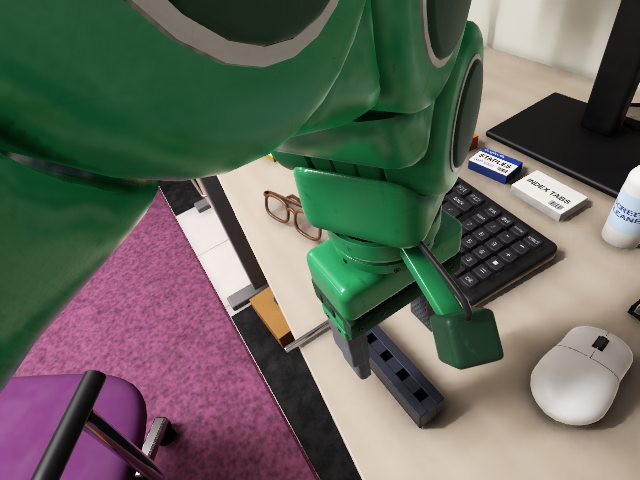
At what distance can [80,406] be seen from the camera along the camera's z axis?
49.0 cm

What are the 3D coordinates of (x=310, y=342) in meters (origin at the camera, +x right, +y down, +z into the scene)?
(-0.011, 0.119, 0.464)

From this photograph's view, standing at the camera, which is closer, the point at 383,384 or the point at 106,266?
the point at 383,384

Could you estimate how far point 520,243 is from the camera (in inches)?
18.79

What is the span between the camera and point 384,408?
1.307 feet

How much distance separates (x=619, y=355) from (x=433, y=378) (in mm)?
167

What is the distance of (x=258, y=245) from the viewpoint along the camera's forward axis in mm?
589

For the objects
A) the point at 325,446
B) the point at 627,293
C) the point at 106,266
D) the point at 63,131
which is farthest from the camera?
the point at 106,266

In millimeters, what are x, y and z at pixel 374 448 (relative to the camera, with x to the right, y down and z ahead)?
(51, 196, 375)

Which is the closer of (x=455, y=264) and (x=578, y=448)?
(x=455, y=264)

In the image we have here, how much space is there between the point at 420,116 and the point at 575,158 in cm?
56.7

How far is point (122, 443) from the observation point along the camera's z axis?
0.557 metres

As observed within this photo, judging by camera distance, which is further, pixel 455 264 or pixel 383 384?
pixel 383 384

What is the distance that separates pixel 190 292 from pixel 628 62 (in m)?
1.408

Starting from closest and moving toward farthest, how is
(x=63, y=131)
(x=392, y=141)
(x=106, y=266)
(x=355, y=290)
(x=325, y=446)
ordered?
(x=63, y=131) → (x=392, y=141) → (x=355, y=290) → (x=325, y=446) → (x=106, y=266)

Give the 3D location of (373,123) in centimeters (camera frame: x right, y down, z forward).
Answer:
(1.6, -3.5, 12.0)

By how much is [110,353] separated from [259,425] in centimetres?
63.0

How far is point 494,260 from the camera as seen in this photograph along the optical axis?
0.470 meters

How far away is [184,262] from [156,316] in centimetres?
25.7

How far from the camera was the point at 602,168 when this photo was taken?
0.555 meters

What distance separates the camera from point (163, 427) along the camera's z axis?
1085 mm

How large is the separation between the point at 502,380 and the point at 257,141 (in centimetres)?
42.4

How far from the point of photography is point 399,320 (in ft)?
1.518
